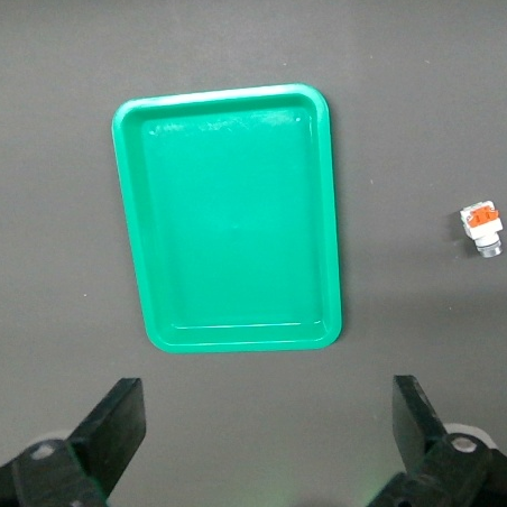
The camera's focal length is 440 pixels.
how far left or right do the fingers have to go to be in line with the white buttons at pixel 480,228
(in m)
right by 0.225
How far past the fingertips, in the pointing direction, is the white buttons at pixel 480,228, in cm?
35.2
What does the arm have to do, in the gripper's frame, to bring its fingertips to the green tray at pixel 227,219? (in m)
left by 0.082, then up by 0.057, then forward by 0.410
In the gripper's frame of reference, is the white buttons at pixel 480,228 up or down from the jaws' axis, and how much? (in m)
up by 0.049
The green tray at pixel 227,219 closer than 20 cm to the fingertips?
Nope.
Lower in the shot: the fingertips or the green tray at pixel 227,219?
The fingertips.
